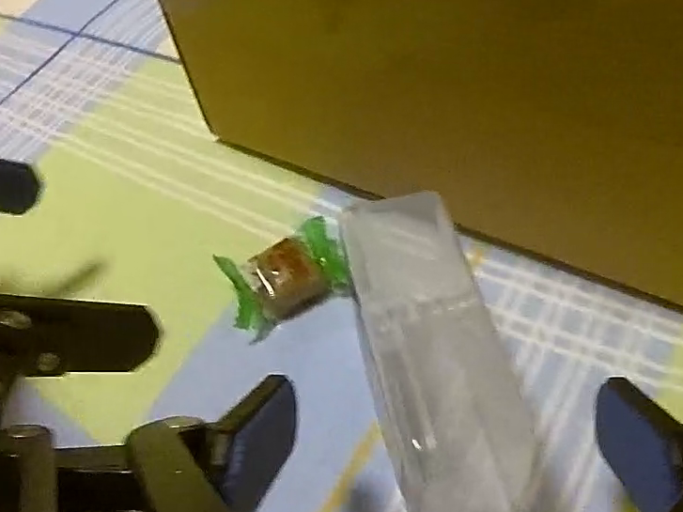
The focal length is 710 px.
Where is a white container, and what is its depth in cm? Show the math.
Location: (454, 417)
Opposite edges: (372, 390), (504, 346)
Size in pixels = sqrt((504 - 372)^2 + (390 - 346)^2) = 139 px
Real size: about 3.2 cm
Depth = focal length * real size / size in pixels = 710 * 3.2 / 139 = 16.3 cm
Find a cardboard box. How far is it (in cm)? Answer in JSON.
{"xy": [574, 36], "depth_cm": 16.7}
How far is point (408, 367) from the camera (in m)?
0.160
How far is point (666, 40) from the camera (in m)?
0.154
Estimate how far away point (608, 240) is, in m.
0.218
